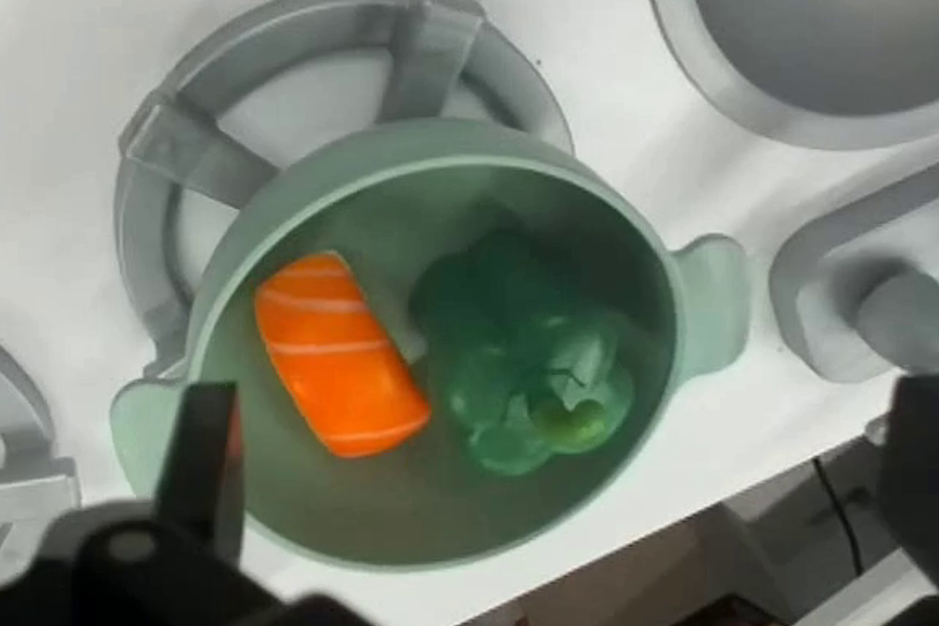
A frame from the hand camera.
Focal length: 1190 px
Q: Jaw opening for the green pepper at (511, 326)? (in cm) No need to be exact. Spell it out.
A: Five centimetres
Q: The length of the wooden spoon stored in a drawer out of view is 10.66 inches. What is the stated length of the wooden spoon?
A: The stated length of the wooden spoon is 10.66 inches.
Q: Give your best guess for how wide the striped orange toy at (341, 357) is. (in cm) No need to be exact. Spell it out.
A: Three centimetres
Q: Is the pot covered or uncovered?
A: The pot is uncovered.
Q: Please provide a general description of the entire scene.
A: A green two-handled pot holding an orange piece with white stripes and a green bell pepper rests on a white surface, partly over a grey burner grate. Dark gripper fingers are visible at the lower left and right edges. Other grey fixtures surround the pot, and a darker area with a black cable can be seen at the lower right.
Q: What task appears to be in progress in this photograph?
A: The gripper appears to be handling toy food and a pot on a play stove.
